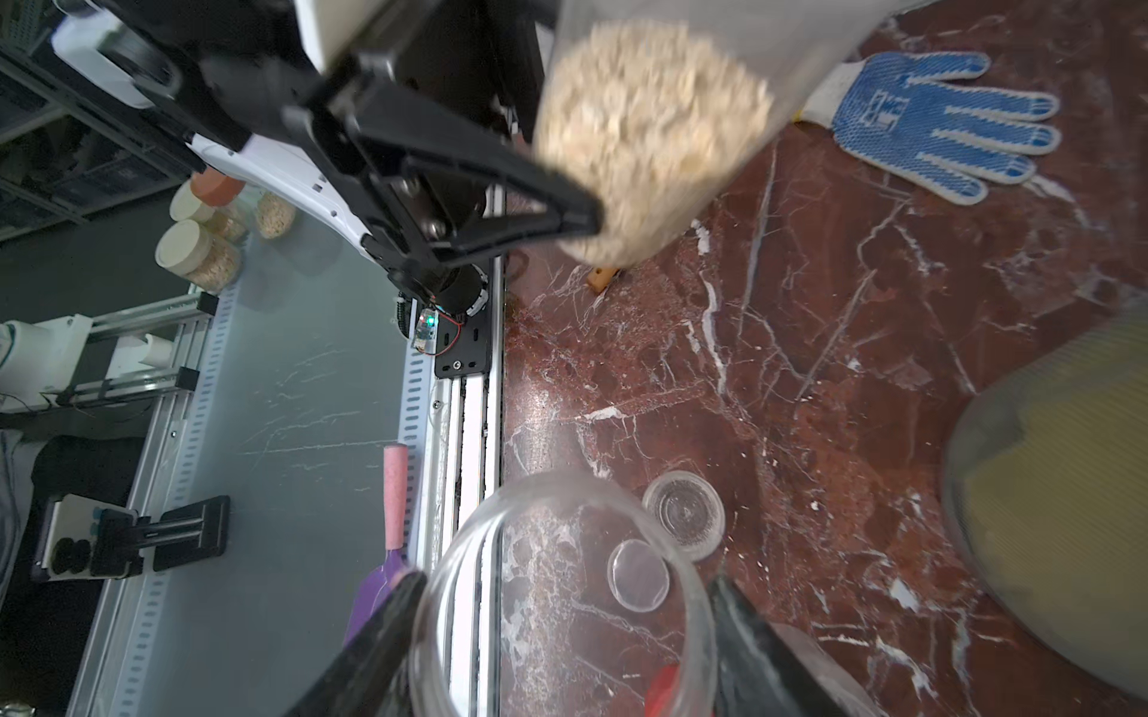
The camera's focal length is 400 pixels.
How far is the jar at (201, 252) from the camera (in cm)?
60.4
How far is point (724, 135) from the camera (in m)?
0.11
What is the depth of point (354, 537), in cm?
46.1
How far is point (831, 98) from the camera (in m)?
0.43
